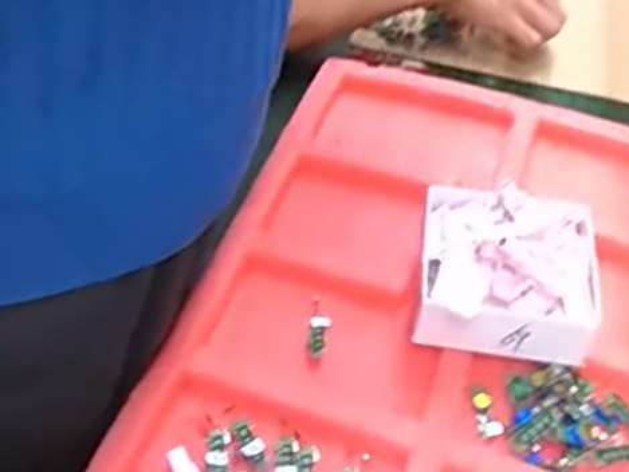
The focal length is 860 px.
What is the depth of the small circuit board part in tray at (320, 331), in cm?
58.4
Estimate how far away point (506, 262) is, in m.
0.53
